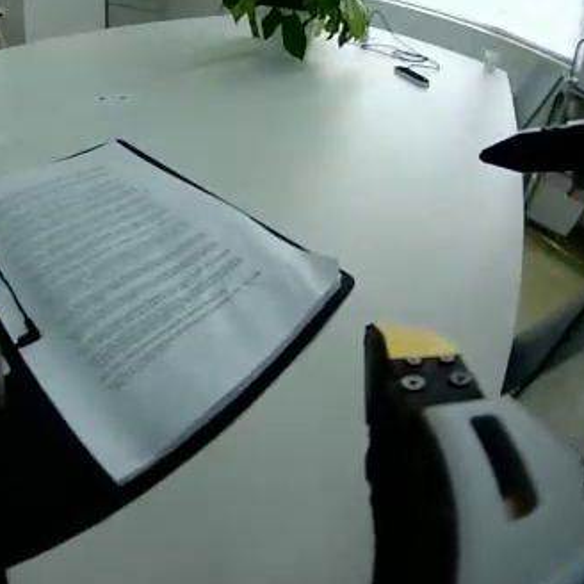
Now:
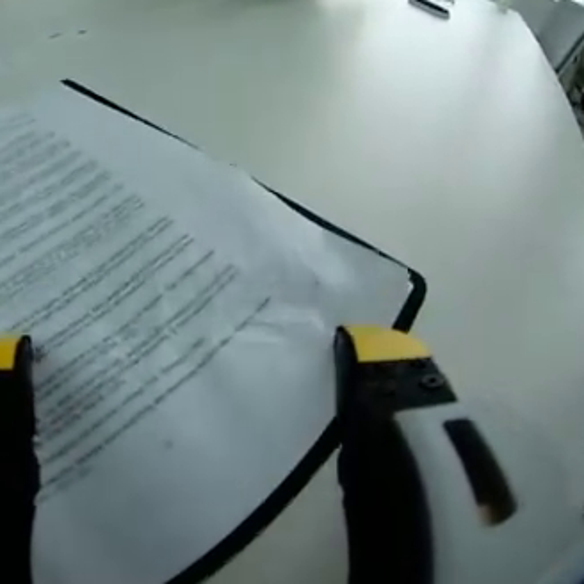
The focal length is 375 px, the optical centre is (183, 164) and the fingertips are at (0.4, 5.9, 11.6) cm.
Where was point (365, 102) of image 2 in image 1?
[351, 160]
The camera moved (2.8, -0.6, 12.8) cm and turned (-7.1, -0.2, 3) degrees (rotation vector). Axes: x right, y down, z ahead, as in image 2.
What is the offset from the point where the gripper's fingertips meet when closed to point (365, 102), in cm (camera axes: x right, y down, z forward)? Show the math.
Same point in image 1: (351, 160)
Lens distortion: too large to triangulate
Depth ≈ 28.7 cm
Right of the camera ≈ 15.3 cm
Down from the camera ≈ -5.2 cm
From the fingertips = (right, down, depth) − fingertips = (15.3, -5.2, 28.7) − (0.4, 5.9, 11.6) = (14.9, -11.1, 17.1) cm
Would closing now pinch that exact spot? no
